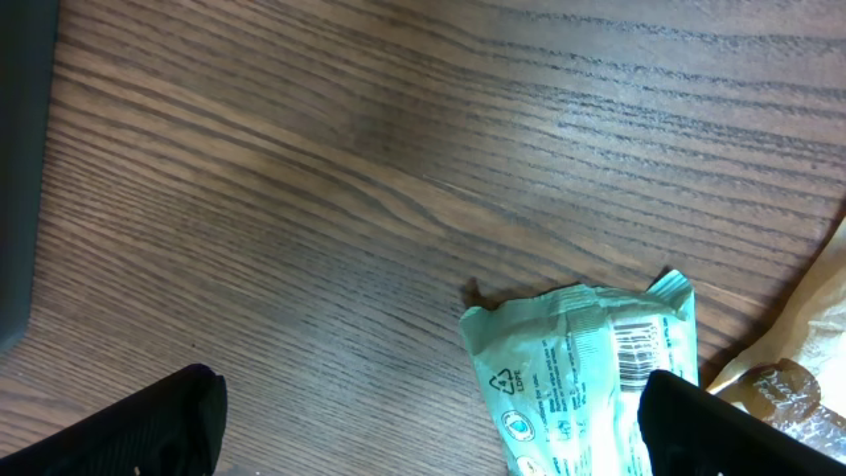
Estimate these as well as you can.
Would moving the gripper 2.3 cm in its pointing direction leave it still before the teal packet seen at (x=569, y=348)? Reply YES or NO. YES
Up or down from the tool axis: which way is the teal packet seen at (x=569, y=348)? down
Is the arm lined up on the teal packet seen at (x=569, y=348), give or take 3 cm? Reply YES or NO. NO
